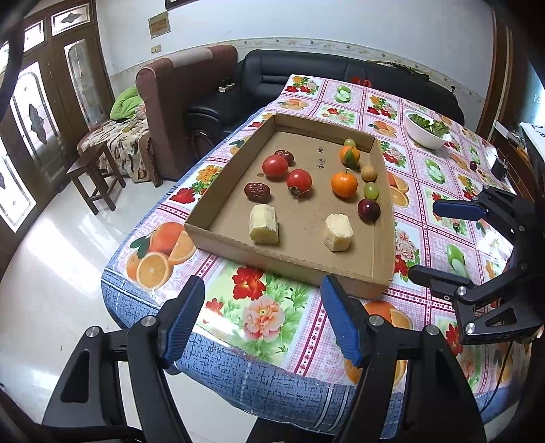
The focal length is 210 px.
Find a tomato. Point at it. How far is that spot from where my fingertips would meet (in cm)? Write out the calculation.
Where the fingertips would meet: pixel (261, 278), depth ~ 13.1 cm
Tomato: pixel (275, 165), depth ~ 27.2 cm
Ahead = object depth - fingertip depth = 27.2 - 13.1 = 14.1 cm
Right of the fingertips ~ 1.8 cm
Down from the fingertips ~ -11.2 cm
Distance = sqrt(ahead**2 + right**2 + down**2) = sqrt(14.1**2 + 1.8**2 + (-11.2)**2) = 18.1 cm
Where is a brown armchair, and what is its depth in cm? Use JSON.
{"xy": [186, 76], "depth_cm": 106.3}
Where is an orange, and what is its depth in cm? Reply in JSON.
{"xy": [154, 270], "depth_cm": 20.2}
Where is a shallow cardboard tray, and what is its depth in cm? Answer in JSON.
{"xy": [216, 225], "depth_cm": 24.1}
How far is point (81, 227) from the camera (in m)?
1.32
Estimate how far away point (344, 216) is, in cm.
21.2
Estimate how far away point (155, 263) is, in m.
0.21
